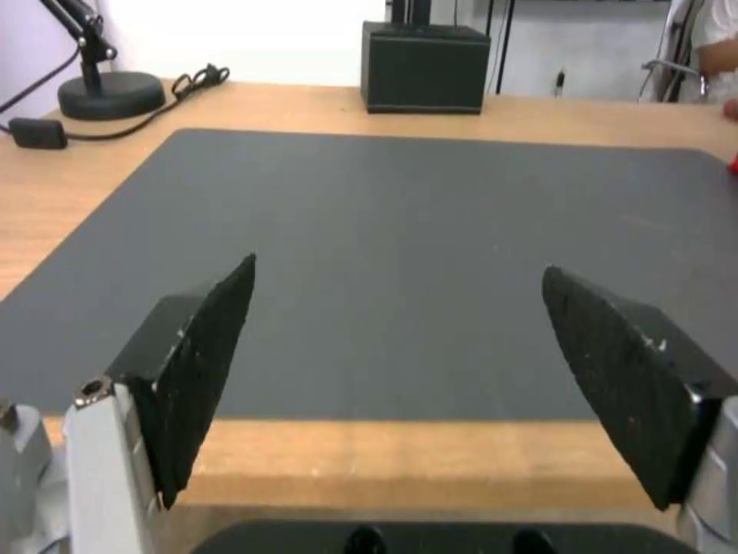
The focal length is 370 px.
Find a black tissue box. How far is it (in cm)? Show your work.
Position in the image: (423, 68)
Edges: (361, 66), (486, 72)
Size in pixels = sqrt((486 - 361)^2 + (72 - 66)^2) = 125 px
Actual size ≈ 20.6 cm
Depth = focal length * actual size / size in pixels = 370 * 20.6 / 125 = 61.0 cm
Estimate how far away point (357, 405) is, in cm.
23.2
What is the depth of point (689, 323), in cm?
29.0
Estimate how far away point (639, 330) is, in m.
0.087
